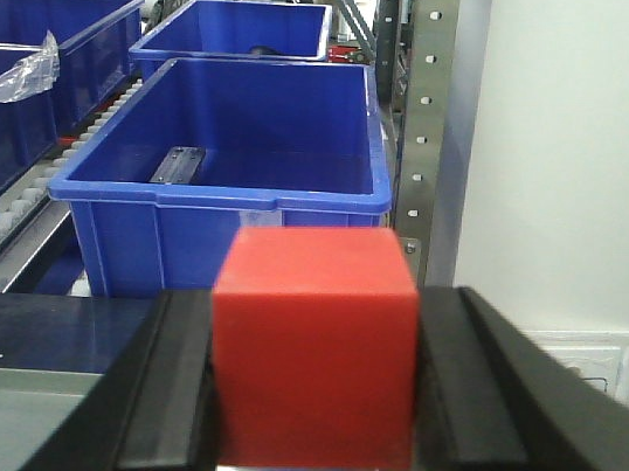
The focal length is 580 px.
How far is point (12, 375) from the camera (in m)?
0.491
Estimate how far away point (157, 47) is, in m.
1.095
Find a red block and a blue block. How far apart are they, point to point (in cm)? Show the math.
Red block: pixel (315, 304), depth ~ 8.4 cm
Blue block: pixel (288, 131), depth ~ 102.2 cm
Difference in the image plane ~ 9.9 cm
Depth difference = 102.2 - 8.4 = 93.8 cm
Distance = sqrt(difference in the image plane**2 + depth difference**2) = sqrt(9.9**2 + 93.8**2) = 94.3 cm
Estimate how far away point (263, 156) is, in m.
1.024
